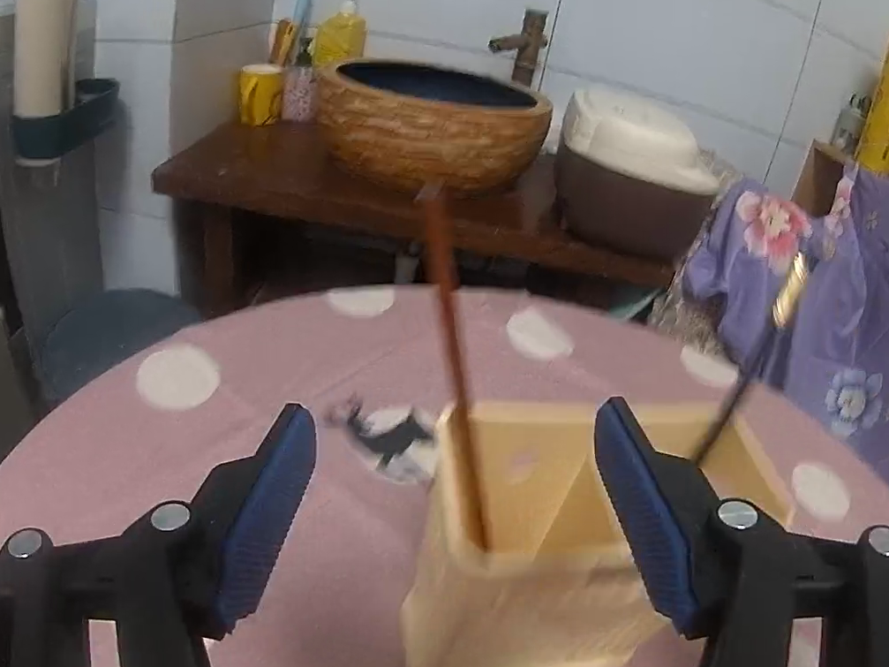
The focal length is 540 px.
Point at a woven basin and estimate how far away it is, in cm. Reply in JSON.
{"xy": [407, 125], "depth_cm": 70.1}
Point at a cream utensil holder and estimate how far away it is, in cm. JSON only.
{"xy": [553, 595], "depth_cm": 16.7}
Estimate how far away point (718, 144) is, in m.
1.11
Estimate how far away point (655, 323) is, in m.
0.77
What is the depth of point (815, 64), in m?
0.99
